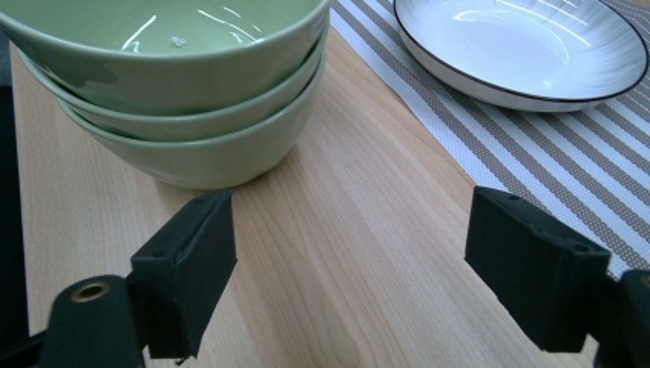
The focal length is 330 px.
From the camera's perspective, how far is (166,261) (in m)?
0.062

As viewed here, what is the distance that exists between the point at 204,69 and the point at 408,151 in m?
0.145

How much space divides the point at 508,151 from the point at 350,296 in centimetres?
14.3

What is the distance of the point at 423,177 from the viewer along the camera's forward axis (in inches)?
7.87

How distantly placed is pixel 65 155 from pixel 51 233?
52 millimetres

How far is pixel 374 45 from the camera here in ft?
0.900

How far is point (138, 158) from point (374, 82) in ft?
0.566

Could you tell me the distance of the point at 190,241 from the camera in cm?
7.0

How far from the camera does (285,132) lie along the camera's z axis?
6.00 inches

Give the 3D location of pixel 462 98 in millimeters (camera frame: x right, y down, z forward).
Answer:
(100, -62, 242)

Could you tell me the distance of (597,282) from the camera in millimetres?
64

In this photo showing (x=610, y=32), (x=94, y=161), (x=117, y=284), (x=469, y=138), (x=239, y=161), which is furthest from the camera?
(x=610, y=32)

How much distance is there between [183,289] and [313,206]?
12.2 centimetres

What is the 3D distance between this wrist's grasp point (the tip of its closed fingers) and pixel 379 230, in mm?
71

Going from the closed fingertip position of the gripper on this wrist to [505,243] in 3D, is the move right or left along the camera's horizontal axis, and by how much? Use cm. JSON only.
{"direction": "right", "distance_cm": 3.5}

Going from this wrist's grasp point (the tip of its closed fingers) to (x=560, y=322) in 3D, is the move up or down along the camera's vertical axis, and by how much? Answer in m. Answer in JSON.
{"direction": "down", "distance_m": 0.022}

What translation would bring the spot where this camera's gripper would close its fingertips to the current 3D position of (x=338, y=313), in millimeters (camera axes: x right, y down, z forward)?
(-3, 53, 41)

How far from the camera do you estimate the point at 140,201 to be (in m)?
0.180

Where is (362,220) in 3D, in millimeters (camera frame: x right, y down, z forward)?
(21, 20, 181)

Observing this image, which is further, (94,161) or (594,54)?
(594,54)

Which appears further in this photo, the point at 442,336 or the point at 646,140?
the point at 646,140

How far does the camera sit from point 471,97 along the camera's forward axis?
244 millimetres

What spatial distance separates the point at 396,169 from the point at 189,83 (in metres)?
0.134

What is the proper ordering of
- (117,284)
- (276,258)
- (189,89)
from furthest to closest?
(276,258), (189,89), (117,284)

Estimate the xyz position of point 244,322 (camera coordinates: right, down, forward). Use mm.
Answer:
(-36, 62, 149)

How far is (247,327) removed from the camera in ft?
0.485

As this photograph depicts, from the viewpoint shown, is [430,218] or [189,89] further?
[430,218]
